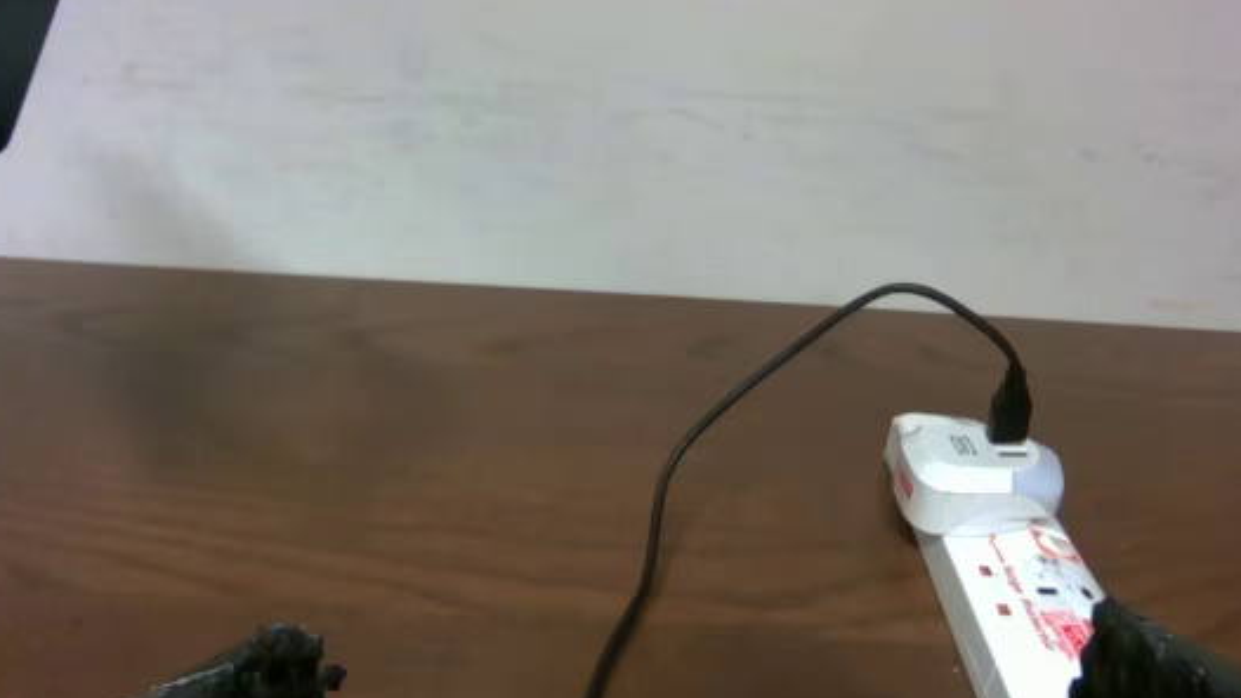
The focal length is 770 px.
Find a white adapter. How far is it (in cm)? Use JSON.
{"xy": [977, 489], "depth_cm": 34.0}
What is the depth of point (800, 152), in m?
0.562
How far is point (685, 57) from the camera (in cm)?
53.3
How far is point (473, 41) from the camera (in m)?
0.531
